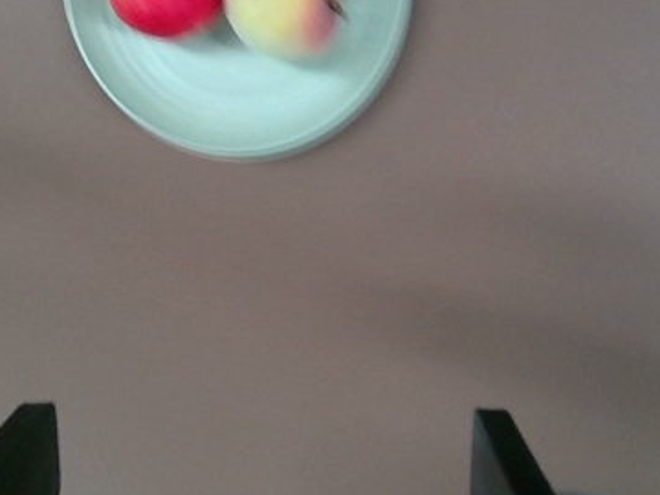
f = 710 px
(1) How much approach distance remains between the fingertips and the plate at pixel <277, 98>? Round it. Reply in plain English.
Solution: The gripper's remaining advance to be level with the plate at pixel <277, 98> is 33 centimeters.
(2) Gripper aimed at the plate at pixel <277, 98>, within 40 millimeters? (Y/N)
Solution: N
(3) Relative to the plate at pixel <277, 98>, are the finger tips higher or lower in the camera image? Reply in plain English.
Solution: The finger tips are lower in the camera image.
